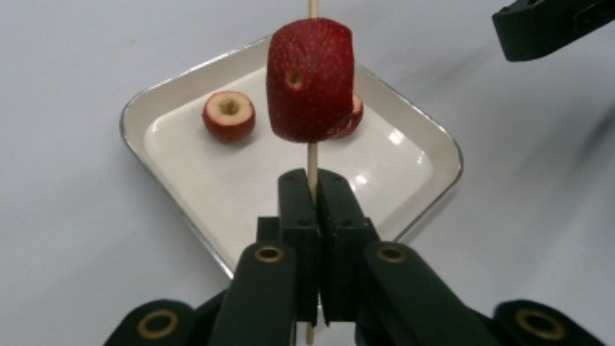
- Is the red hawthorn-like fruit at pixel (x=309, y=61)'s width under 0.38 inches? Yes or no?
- No.
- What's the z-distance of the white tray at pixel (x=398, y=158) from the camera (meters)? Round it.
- Around 0.21 meters.
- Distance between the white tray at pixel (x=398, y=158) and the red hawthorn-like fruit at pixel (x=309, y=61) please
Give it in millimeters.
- Around 145 millimeters.
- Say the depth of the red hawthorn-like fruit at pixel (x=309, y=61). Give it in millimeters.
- Around 83 millimeters.
